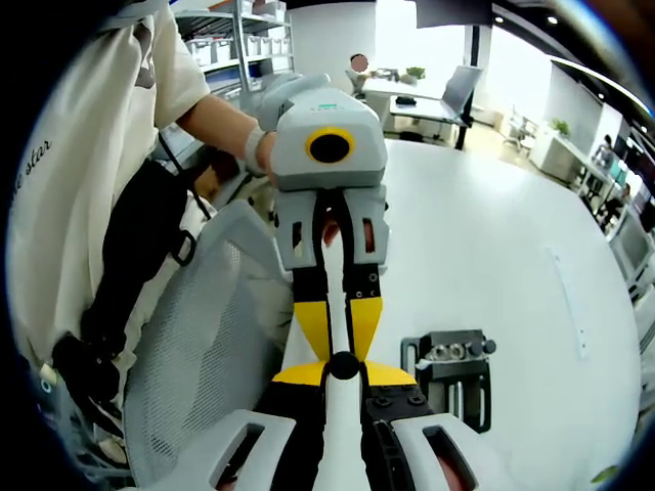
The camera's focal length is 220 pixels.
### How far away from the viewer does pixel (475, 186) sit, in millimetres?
505

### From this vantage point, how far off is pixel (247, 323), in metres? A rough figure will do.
0.29

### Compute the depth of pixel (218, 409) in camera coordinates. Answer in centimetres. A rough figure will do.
20

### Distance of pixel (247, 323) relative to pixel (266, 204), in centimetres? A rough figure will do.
152

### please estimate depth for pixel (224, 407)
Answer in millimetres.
207

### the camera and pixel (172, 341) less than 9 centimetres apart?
no

